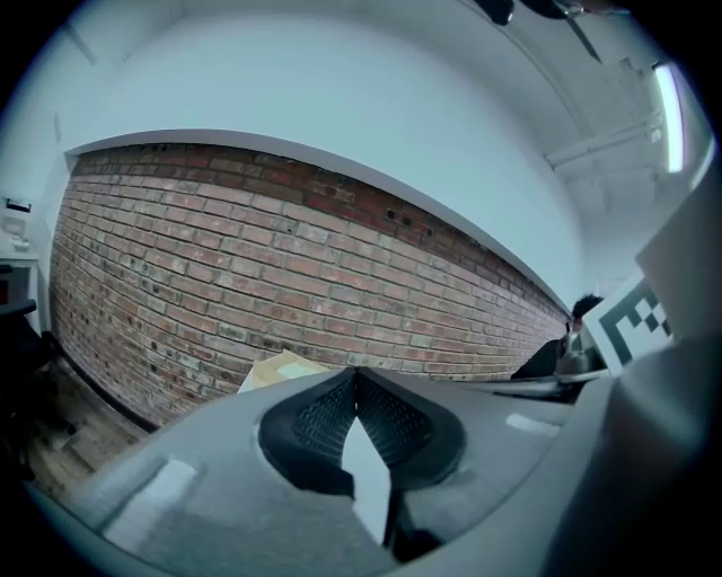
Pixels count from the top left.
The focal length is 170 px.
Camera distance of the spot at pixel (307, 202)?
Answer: 21.8 in from the camera.
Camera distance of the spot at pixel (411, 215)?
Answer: 26.0 in from the camera.
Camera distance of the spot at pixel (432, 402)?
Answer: 2.5 in from the camera.
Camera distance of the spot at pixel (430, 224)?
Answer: 27.1 in from the camera.
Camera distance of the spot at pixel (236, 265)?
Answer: 19.8 in from the camera.
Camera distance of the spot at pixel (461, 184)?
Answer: 22.3 in from the camera.
